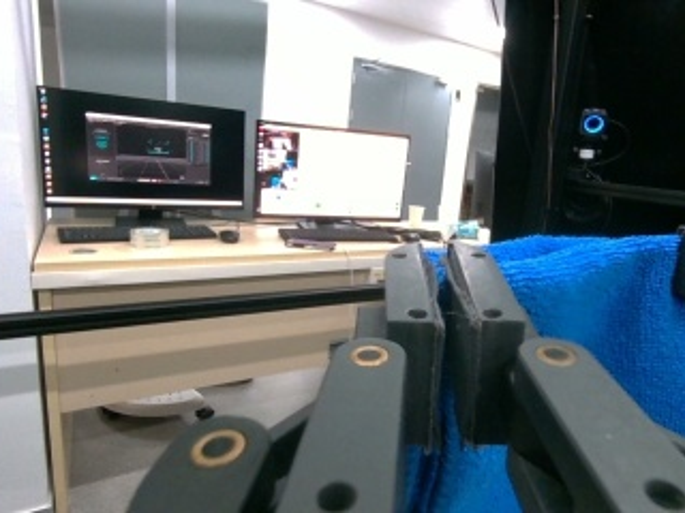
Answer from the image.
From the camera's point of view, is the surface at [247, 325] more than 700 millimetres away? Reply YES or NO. YES
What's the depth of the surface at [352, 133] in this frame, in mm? approx. 1803 millimetres
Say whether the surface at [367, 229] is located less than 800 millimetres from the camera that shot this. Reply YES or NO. NO
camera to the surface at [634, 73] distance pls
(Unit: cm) approx. 126.1 centimetres
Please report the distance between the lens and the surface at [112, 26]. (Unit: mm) approx. 1659 millimetres
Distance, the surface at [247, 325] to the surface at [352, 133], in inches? approx. 32.7 inches
